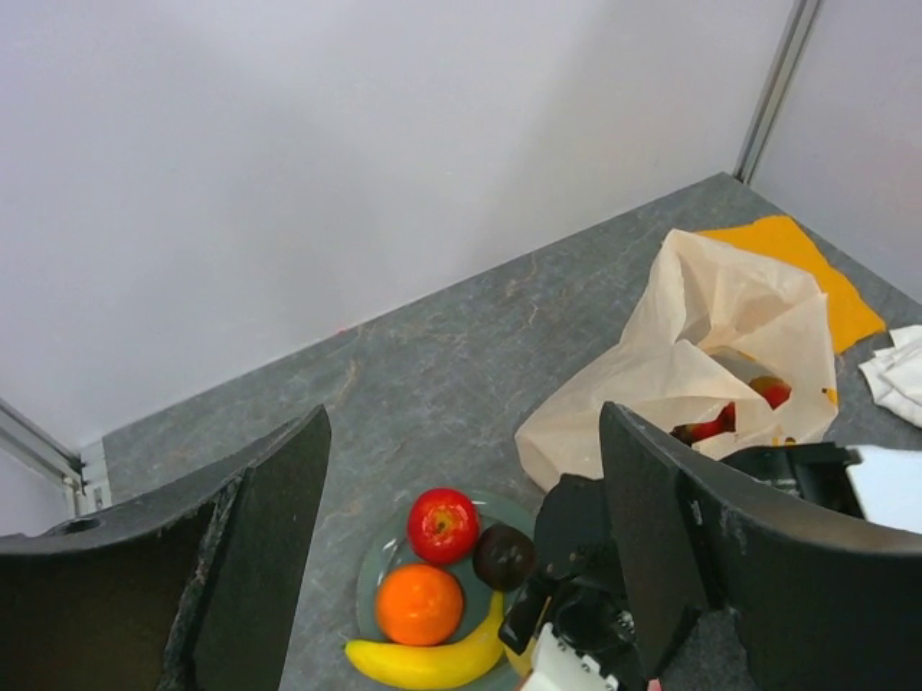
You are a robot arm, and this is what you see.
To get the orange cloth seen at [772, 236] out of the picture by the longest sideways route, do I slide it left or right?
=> left
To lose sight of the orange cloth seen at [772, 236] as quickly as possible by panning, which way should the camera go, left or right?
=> left
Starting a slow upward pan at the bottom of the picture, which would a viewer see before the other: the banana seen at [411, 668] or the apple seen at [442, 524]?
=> the banana
